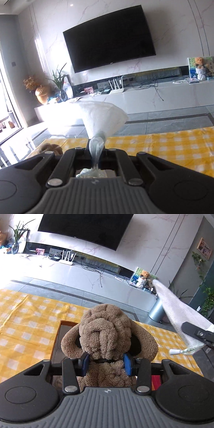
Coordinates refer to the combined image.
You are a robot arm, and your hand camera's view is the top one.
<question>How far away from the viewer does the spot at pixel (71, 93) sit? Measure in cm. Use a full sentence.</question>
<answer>The camera is separated from the spot at pixel (71, 93) by 219.4 centimetres.</answer>
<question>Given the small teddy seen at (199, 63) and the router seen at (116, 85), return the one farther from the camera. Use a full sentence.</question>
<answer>From the camera's viewpoint, the farther of the small teddy seen at (199, 63) and the router seen at (116, 85) is the router.</answer>
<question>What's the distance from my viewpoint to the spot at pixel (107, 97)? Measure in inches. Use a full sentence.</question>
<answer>The spot at pixel (107, 97) has a depth from the camera of 70.6 inches.</answer>
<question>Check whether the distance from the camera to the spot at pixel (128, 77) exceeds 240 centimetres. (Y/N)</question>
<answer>N</answer>
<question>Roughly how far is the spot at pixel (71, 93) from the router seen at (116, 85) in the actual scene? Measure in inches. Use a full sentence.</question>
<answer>distance from the spot at pixel (71, 93) to the router seen at (116, 85) is roughly 30.5 inches</answer>
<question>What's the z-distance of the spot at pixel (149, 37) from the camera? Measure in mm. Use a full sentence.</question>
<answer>The distance from the camera to the spot at pixel (149, 37) is 1464 millimetres.</answer>
